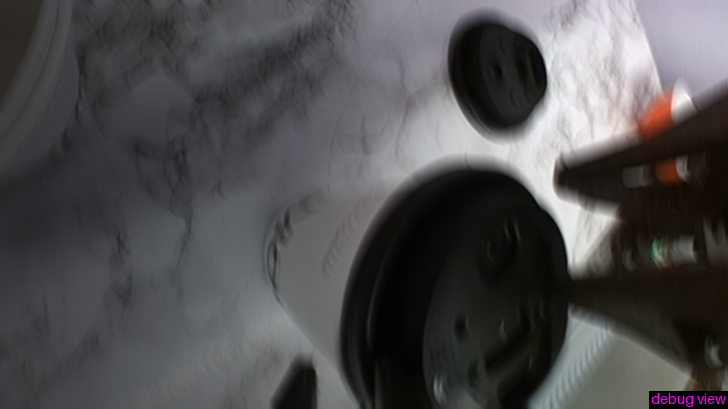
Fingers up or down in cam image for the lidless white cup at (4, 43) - up
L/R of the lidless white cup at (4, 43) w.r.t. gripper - left
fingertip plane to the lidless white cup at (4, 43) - 9.7 centimetres
